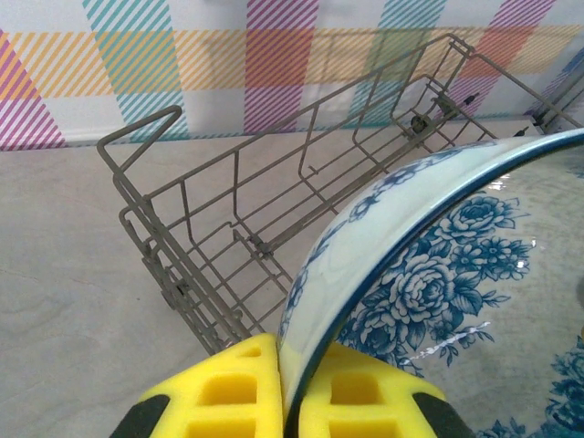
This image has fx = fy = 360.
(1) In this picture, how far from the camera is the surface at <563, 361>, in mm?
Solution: 117
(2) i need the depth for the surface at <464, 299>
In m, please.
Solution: 0.124
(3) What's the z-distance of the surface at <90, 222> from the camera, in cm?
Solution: 46.1
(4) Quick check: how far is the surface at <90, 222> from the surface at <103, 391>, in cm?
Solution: 20.8
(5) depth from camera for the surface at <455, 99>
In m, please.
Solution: 0.627
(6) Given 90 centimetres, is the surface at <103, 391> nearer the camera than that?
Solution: yes
